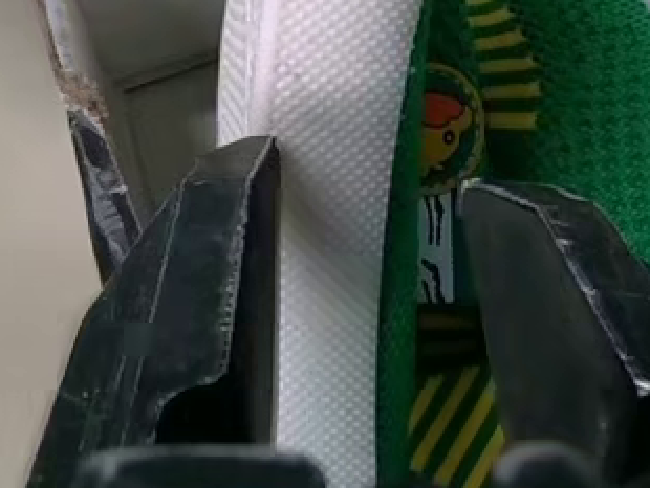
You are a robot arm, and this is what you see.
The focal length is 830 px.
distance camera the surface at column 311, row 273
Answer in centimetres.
10.8 centimetres
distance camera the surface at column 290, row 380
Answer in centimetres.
10.9 centimetres
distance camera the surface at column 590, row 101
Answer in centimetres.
14.2 centimetres
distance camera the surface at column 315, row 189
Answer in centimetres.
10.6 centimetres
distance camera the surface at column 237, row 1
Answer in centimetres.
11.7 centimetres
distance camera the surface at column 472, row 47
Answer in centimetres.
14.4 centimetres
